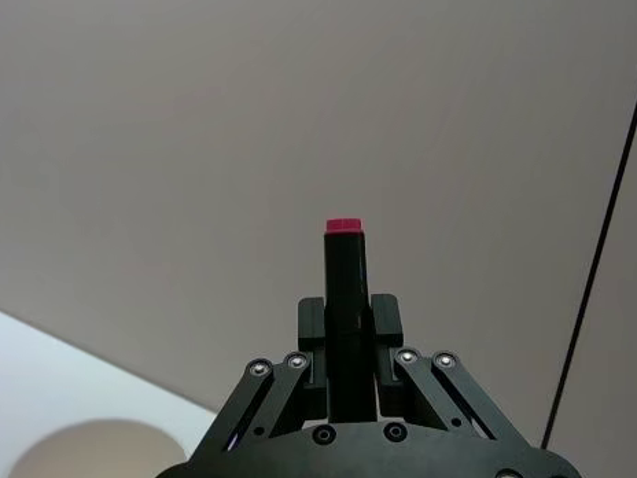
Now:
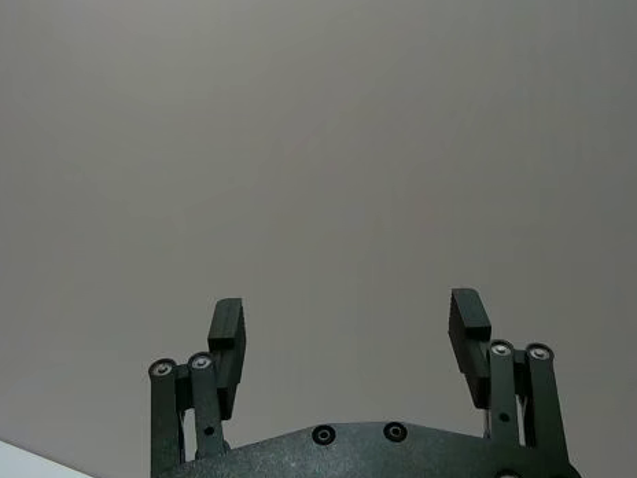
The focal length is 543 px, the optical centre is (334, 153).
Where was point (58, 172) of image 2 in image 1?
out of view
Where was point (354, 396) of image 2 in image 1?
[195, 264]
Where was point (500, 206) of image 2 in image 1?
[323, 143]
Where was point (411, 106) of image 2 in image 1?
[270, 44]
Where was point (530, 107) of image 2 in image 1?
[361, 69]
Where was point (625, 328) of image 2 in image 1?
[389, 249]
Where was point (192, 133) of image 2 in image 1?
[80, 21]
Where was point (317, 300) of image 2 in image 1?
[175, 188]
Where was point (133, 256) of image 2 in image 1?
[21, 121]
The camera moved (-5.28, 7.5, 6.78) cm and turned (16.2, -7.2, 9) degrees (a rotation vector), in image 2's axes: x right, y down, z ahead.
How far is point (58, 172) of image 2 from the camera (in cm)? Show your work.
Same point in image 1: out of view, so can't triangulate
Depth ≈ 55.3 cm
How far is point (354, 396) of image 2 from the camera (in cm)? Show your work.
Same point in image 1: (195, 264)
Lens distortion: small
Corrected for the turn = (195, 264) rotated by (-16.2, 7.2, -9) degrees = (288, 451)
Shift in x = 288 - 354 = -66 px
Pixels from centre = 288 - 334 = -46 px
Depth = (focal length × move right - pixels from centre × move ahead) / shift = (543 × (-5.28) - (-46) × 6.78) / (-66) = (-2867.04 - (-311.88)) / (-66) = -2555.16 / (-66) = 38.7 cm
